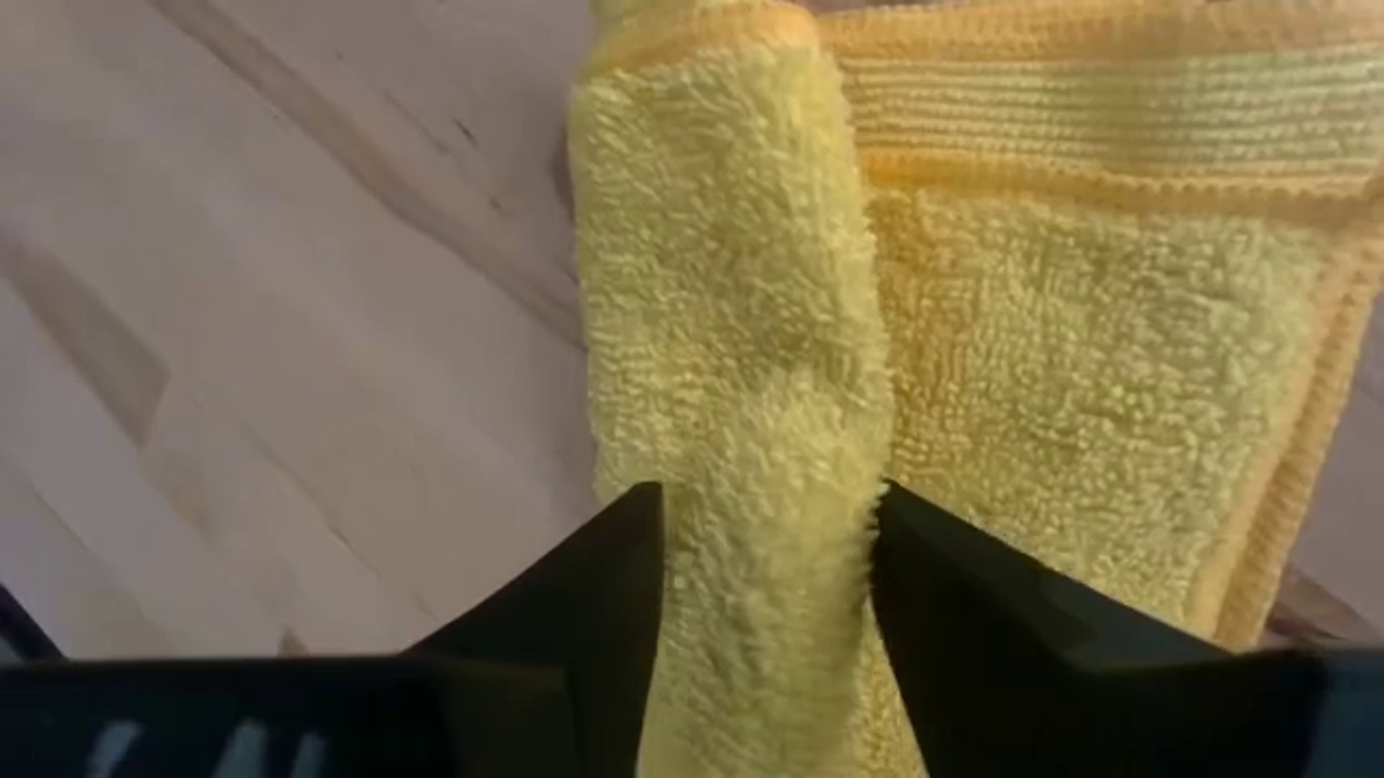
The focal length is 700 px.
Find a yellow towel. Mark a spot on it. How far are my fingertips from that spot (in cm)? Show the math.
Where the fingertips would meet: at (772, 512), depth ≈ 10.9 cm
Yellow towel: at (747, 463), depth ≈ 10.0 cm
Ahead = object depth - fingertip depth = 10.0 - 10.9 = -0.9 cm
Right of the fingertips ≈ -0.4 cm
Down from the fingertips ≈ -0.8 cm
Straight-line distance = √(ahead² + right² + down²) = √((-0.9)² + (-0.4)² + (-0.8)²) = 1.3 cm
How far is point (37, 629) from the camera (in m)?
0.243
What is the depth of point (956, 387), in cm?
10.8
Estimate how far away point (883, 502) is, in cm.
9.8
